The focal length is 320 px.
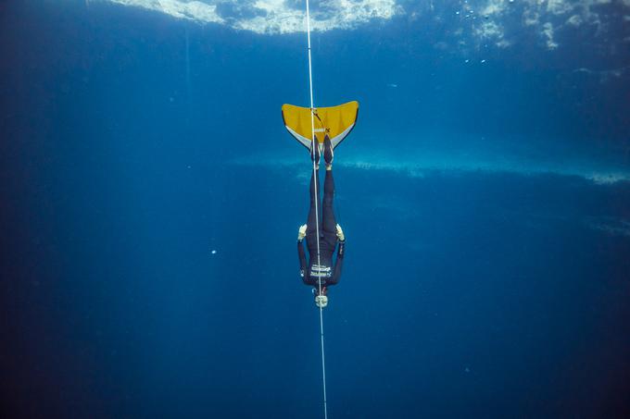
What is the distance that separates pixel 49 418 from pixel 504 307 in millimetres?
12256

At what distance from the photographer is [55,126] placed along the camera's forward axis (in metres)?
7.05

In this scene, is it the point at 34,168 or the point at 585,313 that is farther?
the point at 585,313

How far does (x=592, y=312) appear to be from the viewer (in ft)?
28.2

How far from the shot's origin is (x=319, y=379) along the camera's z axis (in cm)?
912

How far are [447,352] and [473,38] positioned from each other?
8342 millimetres

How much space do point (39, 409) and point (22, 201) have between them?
17.1ft

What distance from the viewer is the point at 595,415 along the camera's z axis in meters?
8.35

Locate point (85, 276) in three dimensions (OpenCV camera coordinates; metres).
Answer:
(-5.78, 1.68, 8.02)

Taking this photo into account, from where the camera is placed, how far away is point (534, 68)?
7.62m

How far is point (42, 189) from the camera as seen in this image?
288 inches

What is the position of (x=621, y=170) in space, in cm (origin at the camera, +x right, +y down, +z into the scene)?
(749, -95, 779)

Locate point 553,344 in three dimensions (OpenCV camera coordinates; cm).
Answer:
(664, 377, 887)

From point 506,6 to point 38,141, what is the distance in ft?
35.6

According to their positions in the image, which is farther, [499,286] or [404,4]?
[499,286]

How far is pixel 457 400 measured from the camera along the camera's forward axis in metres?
8.91

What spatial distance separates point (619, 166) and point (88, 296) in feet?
44.8

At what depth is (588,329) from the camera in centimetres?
862

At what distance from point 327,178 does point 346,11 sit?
5.46 meters

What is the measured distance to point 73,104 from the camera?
7102 mm

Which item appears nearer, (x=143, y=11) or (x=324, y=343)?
(x=143, y=11)
